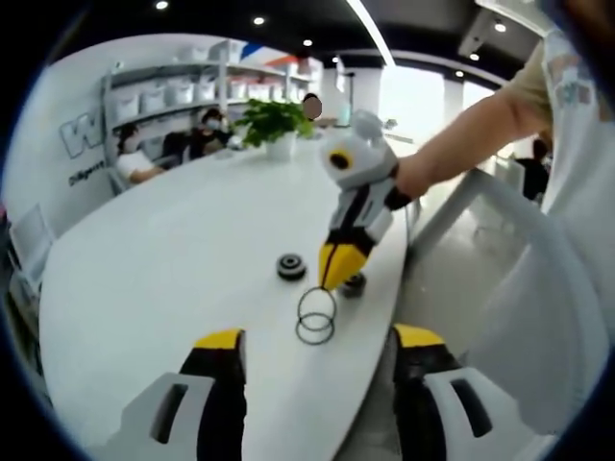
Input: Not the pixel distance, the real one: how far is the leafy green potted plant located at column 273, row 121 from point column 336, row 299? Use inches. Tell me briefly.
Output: Best guess: 30.7 inches.
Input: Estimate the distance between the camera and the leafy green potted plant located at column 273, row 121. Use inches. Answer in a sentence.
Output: It's about 29.7 inches away.
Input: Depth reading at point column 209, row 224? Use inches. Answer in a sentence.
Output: The camera is 16.2 inches from point column 209, row 224.
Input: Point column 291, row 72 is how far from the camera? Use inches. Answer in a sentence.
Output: It's about 105.5 inches away.
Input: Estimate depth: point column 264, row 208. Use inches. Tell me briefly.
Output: About 18.4 inches.
